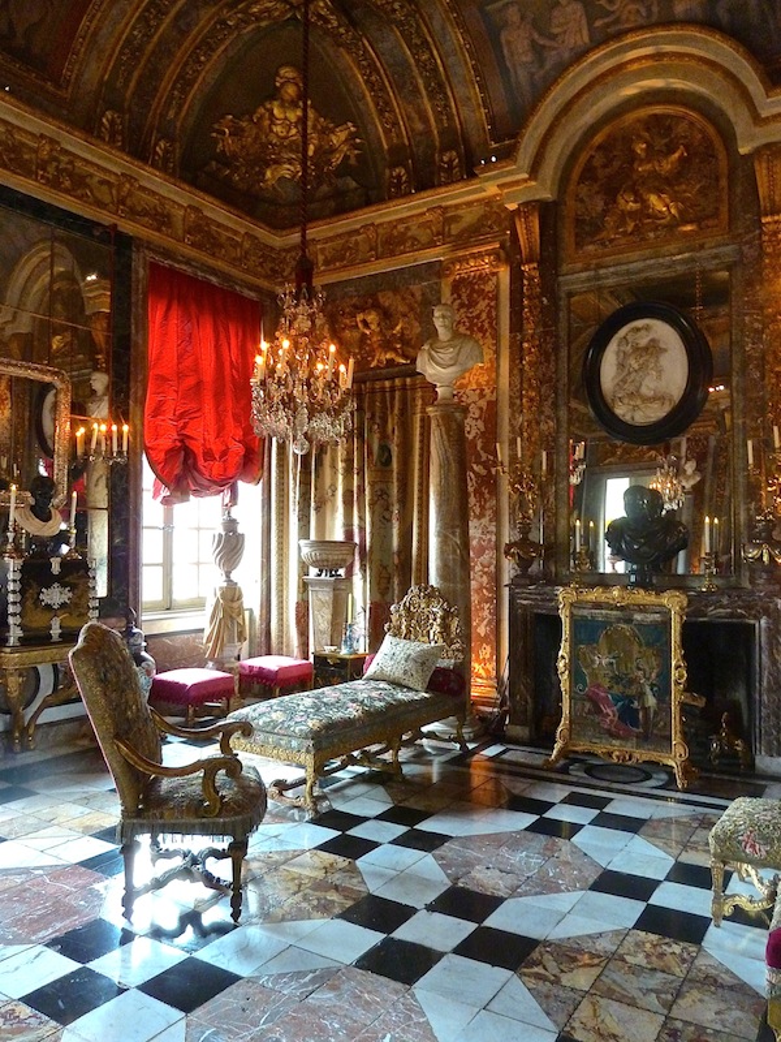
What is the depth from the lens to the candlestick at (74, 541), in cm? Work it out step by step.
Edges: (77, 522), (74, 556)
True size across the view ≈ 31.4 cm
Size in the image = √((77 − 74)² + (556 − 522)²) = 34 px
Focal length ≈ 750 px
Depth = focal length × true size / size in the image = 750 × 31.4 / 34 = 692.6 cm
